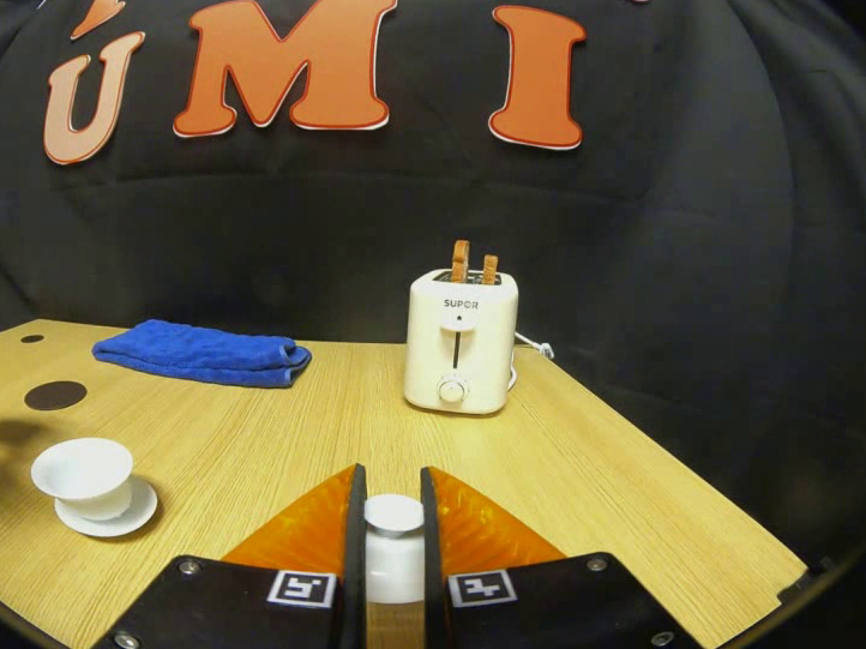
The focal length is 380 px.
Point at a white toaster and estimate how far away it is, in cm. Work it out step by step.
Position in the image: (462, 319)
Edges: (406, 337), (513, 345)
Span in pixels = sqrt((513 - 406)^2 + (345 - 337)^2) = 107 px
Real span ≈ 12.1 cm
Distance from the camera = focal length * real span / span in pixels = 380 * 12.1 / 107 = 43.0 cm
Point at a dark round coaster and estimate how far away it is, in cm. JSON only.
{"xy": [67, 391], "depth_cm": 37.5}
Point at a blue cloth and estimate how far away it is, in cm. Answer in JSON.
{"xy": [169, 349], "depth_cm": 52.9}
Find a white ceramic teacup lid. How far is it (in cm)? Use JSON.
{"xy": [392, 511], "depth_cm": 11.2}
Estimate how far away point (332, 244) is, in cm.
62.2
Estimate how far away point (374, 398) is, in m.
0.475
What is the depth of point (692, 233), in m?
0.501
